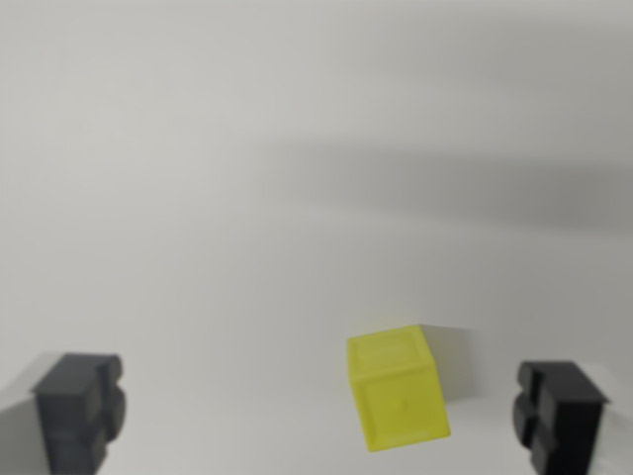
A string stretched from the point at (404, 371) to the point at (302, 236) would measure 0.111 m.
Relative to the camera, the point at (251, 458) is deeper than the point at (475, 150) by 0.056 m.
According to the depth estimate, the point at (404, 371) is 0.307 m from the camera.
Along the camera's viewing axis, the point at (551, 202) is 0.335 m out.
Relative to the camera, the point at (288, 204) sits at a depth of 0.338 m.
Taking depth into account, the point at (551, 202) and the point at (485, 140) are 0.062 m apart.
